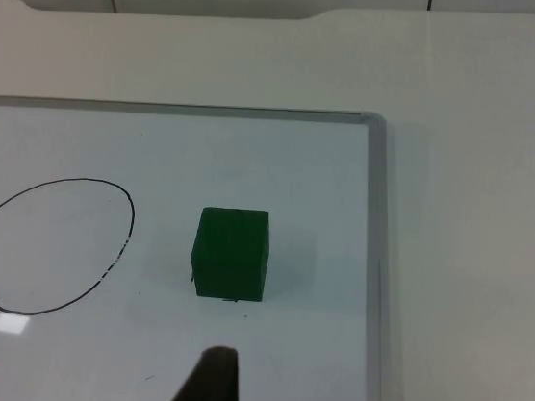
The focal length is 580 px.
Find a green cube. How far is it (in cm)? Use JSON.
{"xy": [233, 254], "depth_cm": 39.5}
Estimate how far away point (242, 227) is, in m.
0.409
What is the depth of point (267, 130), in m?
0.562
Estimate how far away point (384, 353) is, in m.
0.397
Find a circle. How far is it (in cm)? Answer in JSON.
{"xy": [54, 244], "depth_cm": 47.5}
